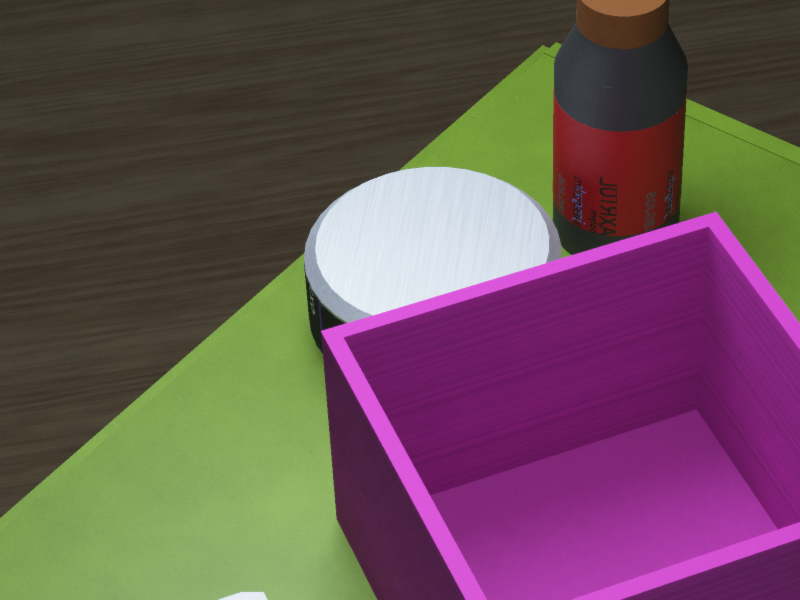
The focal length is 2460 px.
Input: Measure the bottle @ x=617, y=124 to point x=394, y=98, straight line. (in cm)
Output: 187.8 cm
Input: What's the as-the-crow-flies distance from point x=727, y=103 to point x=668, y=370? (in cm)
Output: 190.3 cm
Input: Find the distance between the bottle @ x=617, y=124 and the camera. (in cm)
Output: 80.4 cm
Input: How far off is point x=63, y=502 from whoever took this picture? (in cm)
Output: 78.0 cm
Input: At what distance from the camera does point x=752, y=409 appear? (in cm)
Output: 74.9 cm
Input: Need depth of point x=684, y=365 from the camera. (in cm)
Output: 77.8 cm
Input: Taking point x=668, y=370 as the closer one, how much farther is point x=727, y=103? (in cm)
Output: 187.0 cm
